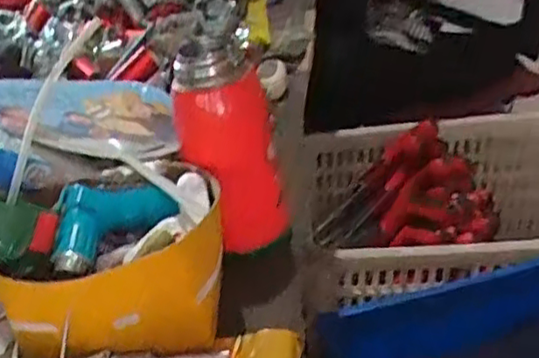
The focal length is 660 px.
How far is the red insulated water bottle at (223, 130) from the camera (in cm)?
54.8
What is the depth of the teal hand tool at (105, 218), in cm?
49.8
